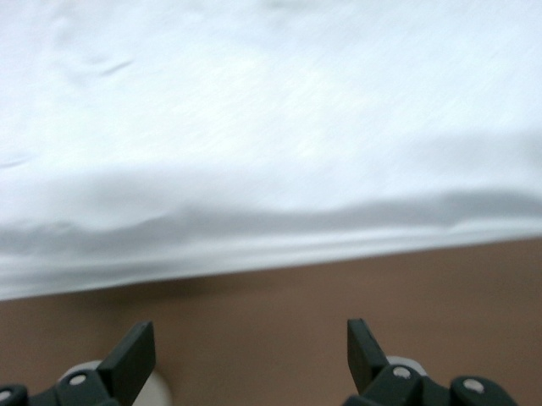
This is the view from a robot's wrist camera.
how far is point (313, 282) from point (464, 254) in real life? ~13.7 cm.
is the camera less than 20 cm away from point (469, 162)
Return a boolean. False
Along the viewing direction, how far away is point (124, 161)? ~27.3 cm.
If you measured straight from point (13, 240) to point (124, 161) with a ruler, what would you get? ~12.0 cm.
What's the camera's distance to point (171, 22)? ~26.0 cm.
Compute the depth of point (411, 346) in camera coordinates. ~30.4 cm.
